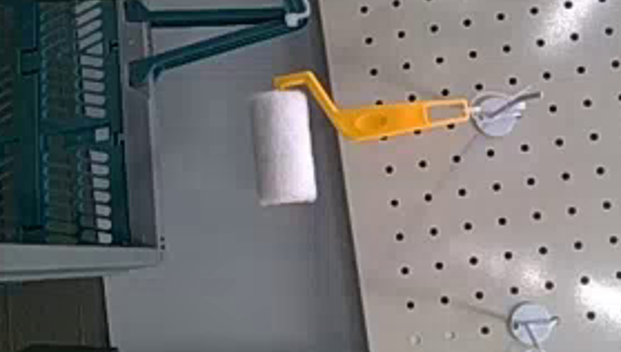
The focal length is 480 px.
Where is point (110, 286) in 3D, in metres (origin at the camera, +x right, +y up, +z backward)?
(-0.196, -0.109, -0.495)

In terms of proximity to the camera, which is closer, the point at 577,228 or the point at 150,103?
the point at 150,103

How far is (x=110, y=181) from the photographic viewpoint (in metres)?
0.318

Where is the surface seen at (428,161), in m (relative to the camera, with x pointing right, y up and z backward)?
(0.101, 0.012, -0.403)

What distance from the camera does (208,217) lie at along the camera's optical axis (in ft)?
1.568

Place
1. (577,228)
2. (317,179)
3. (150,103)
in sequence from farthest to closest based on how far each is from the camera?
1. (317,179)
2. (577,228)
3. (150,103)

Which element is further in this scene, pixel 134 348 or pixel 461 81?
pixel 134 348

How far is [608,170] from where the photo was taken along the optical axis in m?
0.375

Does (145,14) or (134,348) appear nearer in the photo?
(145,14)

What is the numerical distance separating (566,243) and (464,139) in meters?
0.120

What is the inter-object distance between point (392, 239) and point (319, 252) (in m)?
0.082

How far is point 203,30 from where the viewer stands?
0.489 metres

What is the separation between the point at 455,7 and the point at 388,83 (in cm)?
8.8

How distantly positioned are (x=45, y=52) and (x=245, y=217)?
8.41 inches

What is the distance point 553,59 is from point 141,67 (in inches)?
12.71

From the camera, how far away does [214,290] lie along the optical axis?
0.473 meters

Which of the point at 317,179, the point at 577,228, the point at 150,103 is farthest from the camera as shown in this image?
the point at 317,179

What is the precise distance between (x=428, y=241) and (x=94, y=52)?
291mm

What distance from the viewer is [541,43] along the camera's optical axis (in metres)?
0.394

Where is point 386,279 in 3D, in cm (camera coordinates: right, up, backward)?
(6.5, -8.7, -40.2)

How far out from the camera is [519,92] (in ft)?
1.287

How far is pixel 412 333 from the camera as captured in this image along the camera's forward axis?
0.395 meters

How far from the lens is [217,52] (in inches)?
12.75
